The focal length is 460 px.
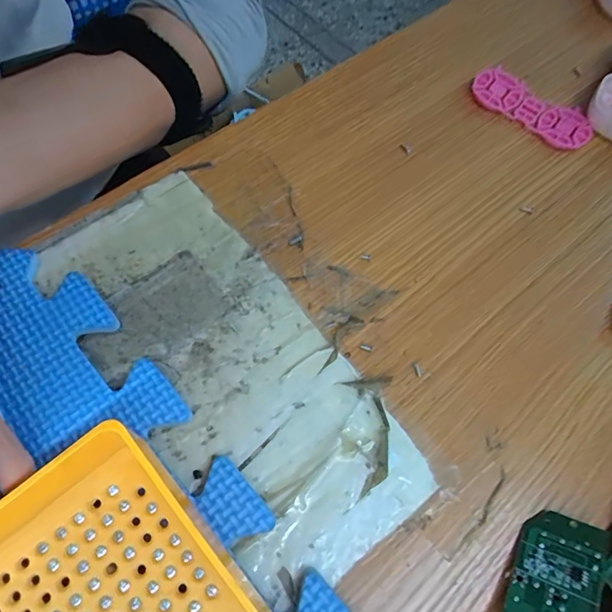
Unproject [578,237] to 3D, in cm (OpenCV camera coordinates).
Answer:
(15.6, -3.9, 26.3)

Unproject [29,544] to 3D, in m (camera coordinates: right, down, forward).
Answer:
(-0.096, 0.083, 0.160)

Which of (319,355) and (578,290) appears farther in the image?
(578,290)

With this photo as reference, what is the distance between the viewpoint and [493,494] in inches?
7.74

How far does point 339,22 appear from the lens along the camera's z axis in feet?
4.510

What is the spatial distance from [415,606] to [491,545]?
0.039 m

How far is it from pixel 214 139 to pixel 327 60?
1.156 metres

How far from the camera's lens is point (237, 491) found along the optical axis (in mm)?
181

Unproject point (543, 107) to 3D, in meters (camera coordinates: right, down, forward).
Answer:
(0.144, -0.120, 0.279)

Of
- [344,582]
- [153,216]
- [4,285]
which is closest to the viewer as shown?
[344,582]

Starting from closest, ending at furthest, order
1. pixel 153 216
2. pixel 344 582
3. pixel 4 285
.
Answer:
pixel 344 582 < pixel 4 285 < pixel 153 216

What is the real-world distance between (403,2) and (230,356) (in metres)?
1.531

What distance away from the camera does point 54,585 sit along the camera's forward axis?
0.156 metres

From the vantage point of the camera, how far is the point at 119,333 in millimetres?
212

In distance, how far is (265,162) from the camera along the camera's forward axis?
26.0 cm

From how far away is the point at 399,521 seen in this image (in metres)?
0.189

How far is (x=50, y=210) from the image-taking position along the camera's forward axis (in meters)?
0.293

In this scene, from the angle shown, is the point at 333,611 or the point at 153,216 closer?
the point at 333,611

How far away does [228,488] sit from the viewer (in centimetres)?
18.2

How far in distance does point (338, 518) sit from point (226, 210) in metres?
0.159

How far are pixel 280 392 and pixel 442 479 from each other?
7.9cm

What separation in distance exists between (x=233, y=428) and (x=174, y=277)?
0.259ft

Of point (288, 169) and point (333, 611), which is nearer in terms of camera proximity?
point (333, 611)
